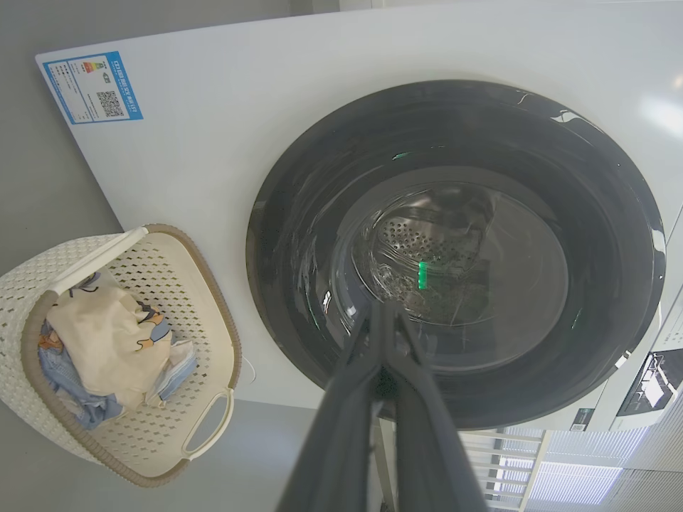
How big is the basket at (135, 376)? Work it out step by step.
True span ~ 29.5 cm
Edge pixels: (43, 252), (196, 457)
Span in the image = sqrt((196 - 43)**2 + (457 - 252)**2) = 256 px
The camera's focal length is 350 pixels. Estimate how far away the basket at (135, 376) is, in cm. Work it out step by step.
Depth = focal length * true span / span in the image = 350 * 29.5 / 256 = 40.3 cm
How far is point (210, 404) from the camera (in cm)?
49.0
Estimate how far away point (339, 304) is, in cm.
47.7
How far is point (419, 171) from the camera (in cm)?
35.3
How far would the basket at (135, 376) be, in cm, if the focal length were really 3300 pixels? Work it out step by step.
Depth = focal length * true span / span in the image = 3300 * 29.5 / 256 = 380.3 cm
